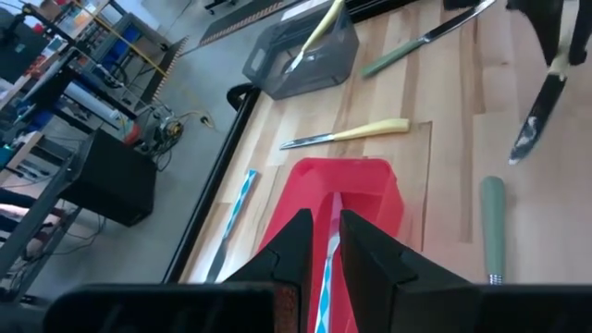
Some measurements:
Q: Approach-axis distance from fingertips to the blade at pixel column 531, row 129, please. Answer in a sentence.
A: The along-axis distance from the fingertips to the blade at pixel column 531, row 129 works out to 184 mm.
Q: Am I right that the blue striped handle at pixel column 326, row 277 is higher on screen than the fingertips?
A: No.
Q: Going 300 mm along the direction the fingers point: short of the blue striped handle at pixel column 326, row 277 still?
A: No
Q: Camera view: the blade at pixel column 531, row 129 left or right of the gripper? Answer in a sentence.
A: With respect to the fingers, the blade at pixel column 531, row 129 is located on the right.
